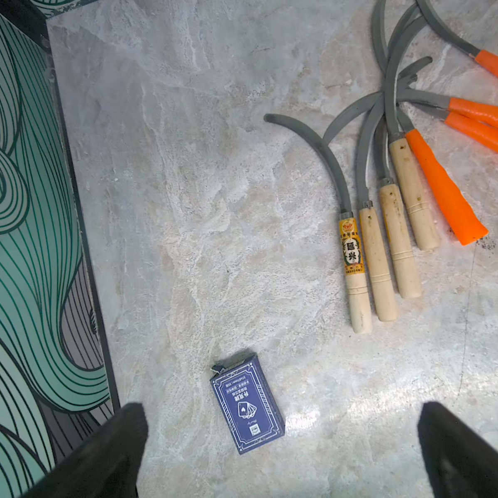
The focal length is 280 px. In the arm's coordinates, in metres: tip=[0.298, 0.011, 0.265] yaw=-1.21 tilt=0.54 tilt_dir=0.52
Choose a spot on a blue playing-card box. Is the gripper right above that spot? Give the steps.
Blue playing-card box: pixel (254, 419)
Going straight down, the gripper lands at: (300, 310)
Gap right in the image ~ -0.056 m
Gap up in the image ~ -0.118 m
Image right, in the arm's axes = (cos(yaw), sin(yaw)) = (cos(-1.21), sin(-1.21)) = (0.353, -0.936)
Image up, in the arm's axes = (-sin(yaw), cos(yaw)) = (0.936, 0.353)
Move = gap right * image right + gap up * image up = -0.056 * (0.353, -0.936) + (-0.118) * (0.936, 0.353) = (-0.130, 0.011) m
Goal = tip + move = (0.298, 0.011) + (-0.130, 0.011) = (0.168, 0.022) m
Length of the move = sqrt((-0.130)**2 + 0.011**2) = 0.130 m
Lined up (within 0.02 m)? 0.130 >= 0.02, so no
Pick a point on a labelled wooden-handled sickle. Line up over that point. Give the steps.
Labelled wooden-handled sickle: pixel (348, 227)
Going straight down, the gripper lands at: (300, 310)
Gap right in the image ~ 0.058 m
Gap up in the image ~ 0.095 m
Image right, in the arm's axes = (cos(yaw), sin(yaw)) = (cos(-1.21), sin(-1.21)) = (0.353, -0.936)
Image up, in the arm's axes = (-sin(yaw), cos(yaw)) = (0.936, 0.353)
Move = gap right * image right + gap up * image up = 0.058 * (0.353, -0.936) + 0.095 * (0.936, 0.353) = (0.109, -0.021) m
Goal = tip + move = (0.298, 0.011) + (0.109, -0.021) = (0.407, -0.010) m
Length of the move = sqrt(0.109**2 + (-0.021)**2) = 0.111 m
Lined up before the move (within 0.02 m)? 0.111 >= 0.02, so no
